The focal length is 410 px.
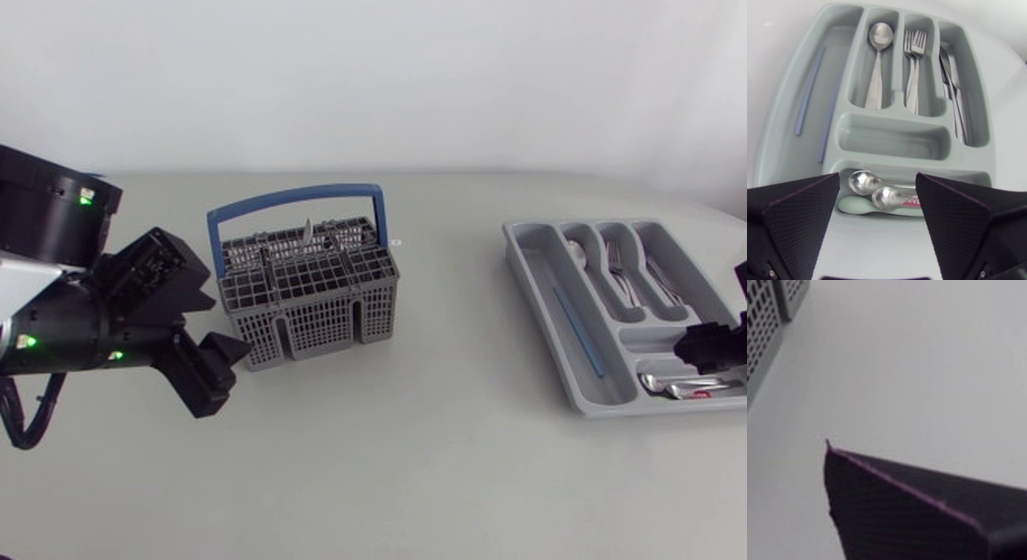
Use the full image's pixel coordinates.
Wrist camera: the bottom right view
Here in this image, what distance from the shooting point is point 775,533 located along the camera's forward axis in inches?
10.01

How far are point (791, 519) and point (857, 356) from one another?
0.428 ft

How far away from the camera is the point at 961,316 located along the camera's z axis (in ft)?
1.09

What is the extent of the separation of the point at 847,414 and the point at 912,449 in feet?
0.17

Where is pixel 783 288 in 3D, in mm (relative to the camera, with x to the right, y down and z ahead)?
(-70, -92, 269)

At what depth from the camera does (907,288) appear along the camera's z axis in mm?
341

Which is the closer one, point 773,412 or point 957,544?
point 957,544

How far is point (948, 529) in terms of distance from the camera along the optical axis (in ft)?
0.19

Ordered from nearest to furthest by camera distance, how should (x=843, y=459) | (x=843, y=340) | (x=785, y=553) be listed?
(x=843, y=459), (x=785, y=553), (x=843, y=340)

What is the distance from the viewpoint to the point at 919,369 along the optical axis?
311 mm

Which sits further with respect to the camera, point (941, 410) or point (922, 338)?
point (922, 338)

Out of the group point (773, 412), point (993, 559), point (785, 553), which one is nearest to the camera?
point (993, 559)

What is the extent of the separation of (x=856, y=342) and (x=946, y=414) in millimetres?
90

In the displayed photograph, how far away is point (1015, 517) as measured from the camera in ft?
0.18

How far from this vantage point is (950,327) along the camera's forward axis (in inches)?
12.93

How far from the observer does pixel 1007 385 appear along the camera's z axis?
0.31 m

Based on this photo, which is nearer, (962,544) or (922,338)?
(962,544)

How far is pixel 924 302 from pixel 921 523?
0.29 metres

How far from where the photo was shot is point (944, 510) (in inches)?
2.39

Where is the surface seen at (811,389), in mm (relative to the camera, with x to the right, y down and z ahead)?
(-56, -23, 297)

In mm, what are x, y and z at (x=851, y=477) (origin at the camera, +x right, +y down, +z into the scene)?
(-8, 14, 99)

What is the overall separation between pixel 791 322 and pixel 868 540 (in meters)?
0.26

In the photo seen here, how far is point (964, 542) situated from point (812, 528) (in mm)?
218
